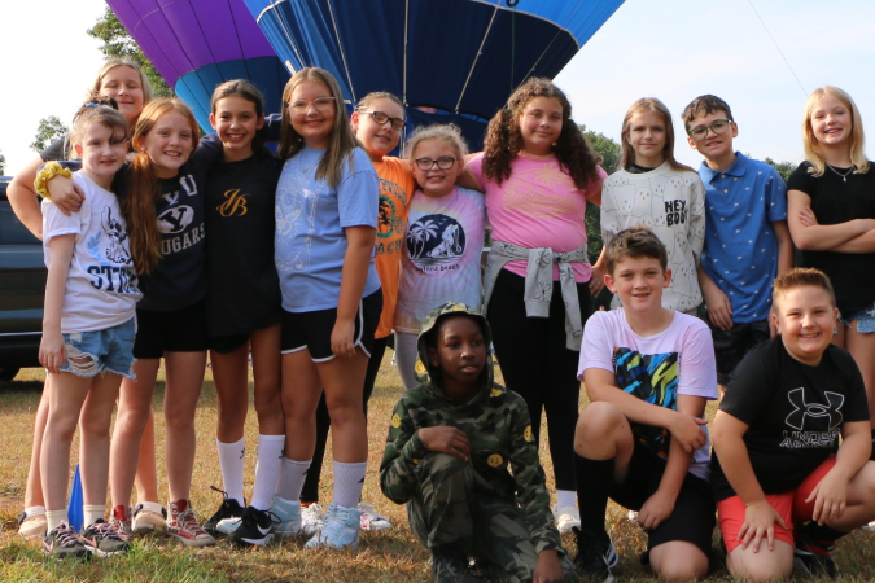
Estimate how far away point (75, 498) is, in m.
3.97
